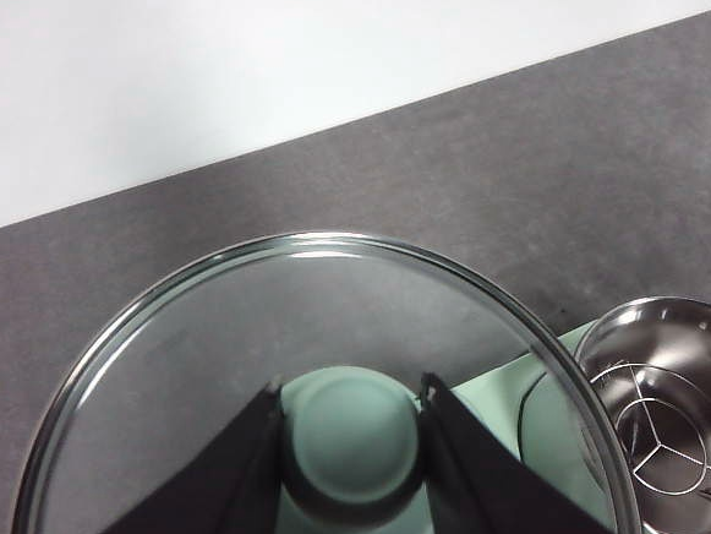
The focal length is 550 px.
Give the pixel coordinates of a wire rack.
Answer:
(663,440)

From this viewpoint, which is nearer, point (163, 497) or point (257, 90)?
point (163, 497)

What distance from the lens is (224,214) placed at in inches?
20.97

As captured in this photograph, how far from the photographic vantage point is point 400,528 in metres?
0.11

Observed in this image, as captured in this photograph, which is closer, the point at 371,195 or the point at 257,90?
the point at 257,90

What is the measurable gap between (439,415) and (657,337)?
331 millimetres

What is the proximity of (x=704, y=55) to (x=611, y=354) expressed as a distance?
1.807 feet

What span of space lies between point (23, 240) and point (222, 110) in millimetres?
213

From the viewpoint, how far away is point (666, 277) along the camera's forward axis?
1.749ft

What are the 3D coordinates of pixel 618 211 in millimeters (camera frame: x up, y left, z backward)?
(57, -267, -569)

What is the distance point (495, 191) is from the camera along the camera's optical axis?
0.57 metres

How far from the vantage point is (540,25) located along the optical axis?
0.62 meters

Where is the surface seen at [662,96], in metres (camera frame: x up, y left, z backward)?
(0.203, -0.365, -0.665)

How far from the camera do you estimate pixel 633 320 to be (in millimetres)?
359

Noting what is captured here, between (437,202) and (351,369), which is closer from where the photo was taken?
(351,369)

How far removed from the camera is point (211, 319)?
0.566ft

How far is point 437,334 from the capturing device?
436 millimetres

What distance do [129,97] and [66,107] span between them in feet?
0.15
